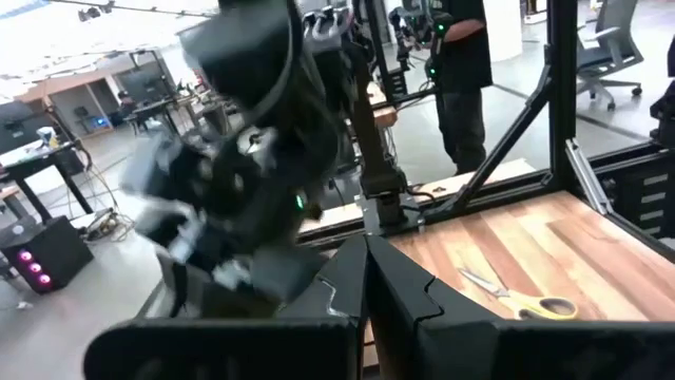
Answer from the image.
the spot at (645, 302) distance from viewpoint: 44.3 cm.
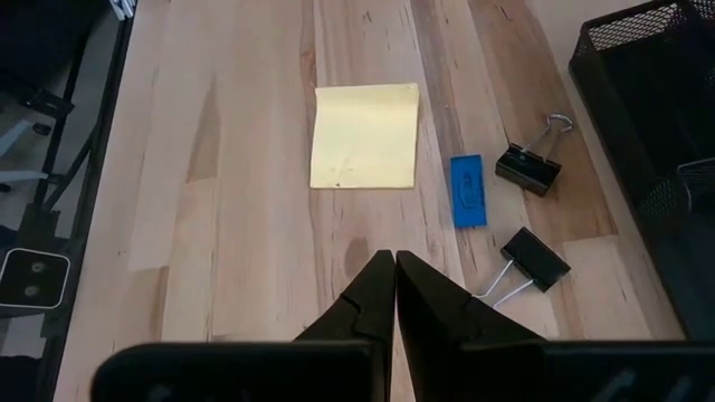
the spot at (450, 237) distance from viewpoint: 22.7 cm.
